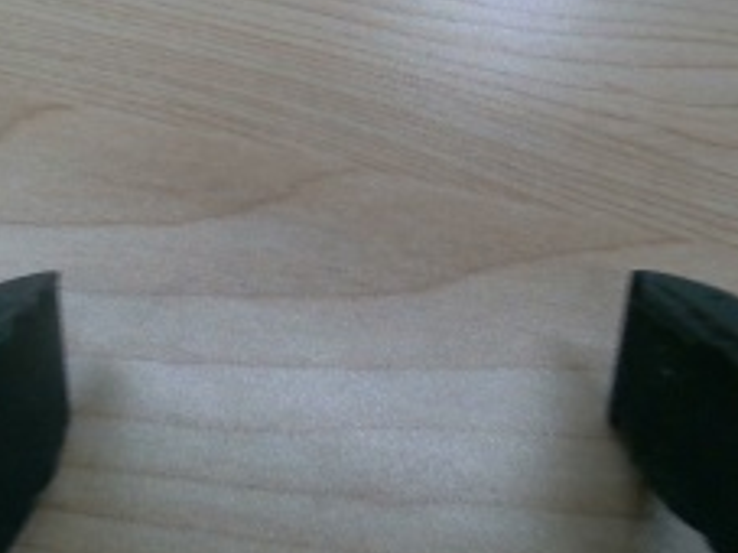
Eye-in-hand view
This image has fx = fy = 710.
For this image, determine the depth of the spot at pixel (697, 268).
Around 121 millimetres.

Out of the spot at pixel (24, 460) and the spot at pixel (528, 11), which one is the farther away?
It's the spot at pixel (528, 11).

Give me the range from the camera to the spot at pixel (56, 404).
The depth is 88 millimetres.

